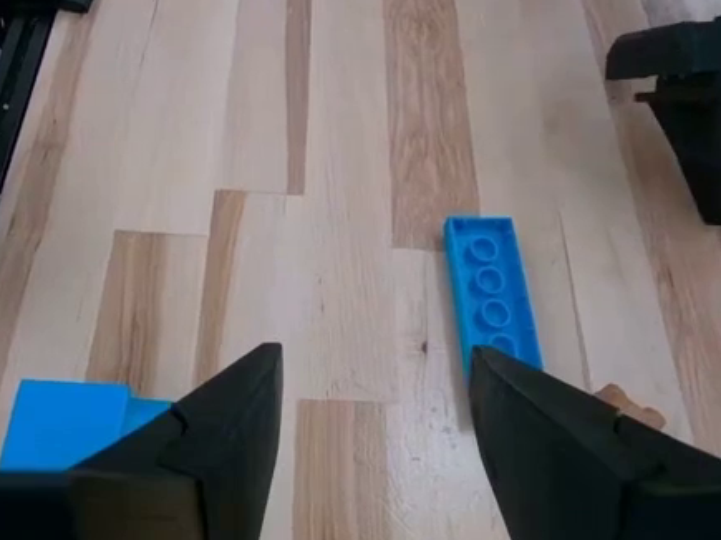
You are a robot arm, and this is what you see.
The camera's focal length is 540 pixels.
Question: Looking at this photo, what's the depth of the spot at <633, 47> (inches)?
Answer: 10.3 inches

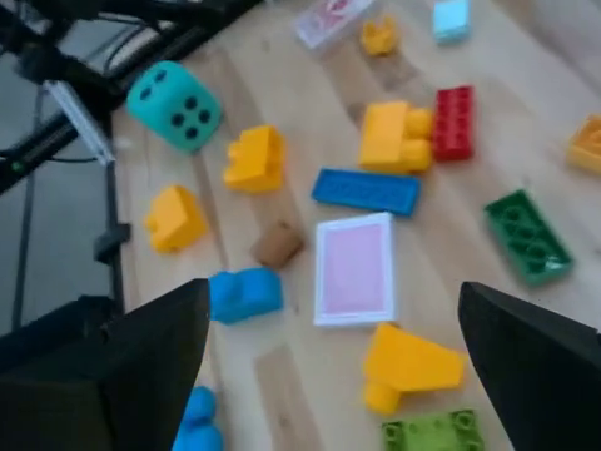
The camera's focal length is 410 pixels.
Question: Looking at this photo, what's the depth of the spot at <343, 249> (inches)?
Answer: 13.6 inches

